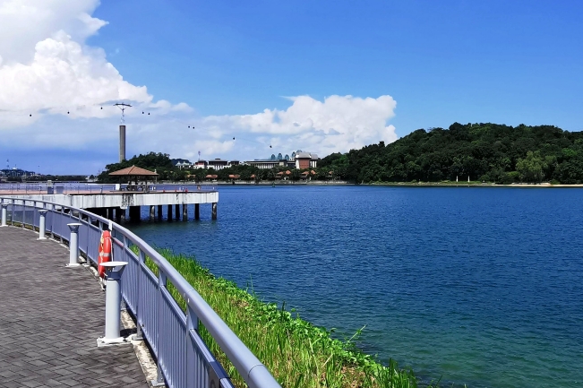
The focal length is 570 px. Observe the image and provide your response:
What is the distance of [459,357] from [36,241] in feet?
45.3

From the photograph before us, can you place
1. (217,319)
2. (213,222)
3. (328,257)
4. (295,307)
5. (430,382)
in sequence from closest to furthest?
(217,319)
(430,382)
(295,307)
(328,257)
(213,222)

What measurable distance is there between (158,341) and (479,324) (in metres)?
10.4

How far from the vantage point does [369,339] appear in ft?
45.4

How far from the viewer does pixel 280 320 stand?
41.0ft

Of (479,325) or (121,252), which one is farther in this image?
(479,325)

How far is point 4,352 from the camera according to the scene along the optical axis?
26.5 ft

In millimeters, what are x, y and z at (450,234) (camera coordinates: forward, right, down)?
(37162, 10622, 2733)

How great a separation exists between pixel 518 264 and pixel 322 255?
31.1ft

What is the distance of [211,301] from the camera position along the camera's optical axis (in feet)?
38.4

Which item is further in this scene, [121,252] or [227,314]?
[227,314]

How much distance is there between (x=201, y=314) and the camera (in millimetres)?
4201

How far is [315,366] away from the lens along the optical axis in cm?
857

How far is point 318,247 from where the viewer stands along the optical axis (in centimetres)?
3192

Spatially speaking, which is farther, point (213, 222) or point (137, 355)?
point (213, 222)

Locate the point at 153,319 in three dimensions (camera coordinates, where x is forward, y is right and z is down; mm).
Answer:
(6998, -1474, 1386)

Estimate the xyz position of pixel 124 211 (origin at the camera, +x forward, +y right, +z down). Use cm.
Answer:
(5511, -1430, 136)

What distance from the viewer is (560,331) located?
13865 millimetres

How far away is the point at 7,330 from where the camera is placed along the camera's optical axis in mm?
9173

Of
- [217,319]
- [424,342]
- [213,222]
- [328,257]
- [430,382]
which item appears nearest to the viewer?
[217,319]

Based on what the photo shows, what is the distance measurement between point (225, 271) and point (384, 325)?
37.2 ft

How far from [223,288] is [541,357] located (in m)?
7.82

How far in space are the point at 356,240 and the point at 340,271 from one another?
11.0m
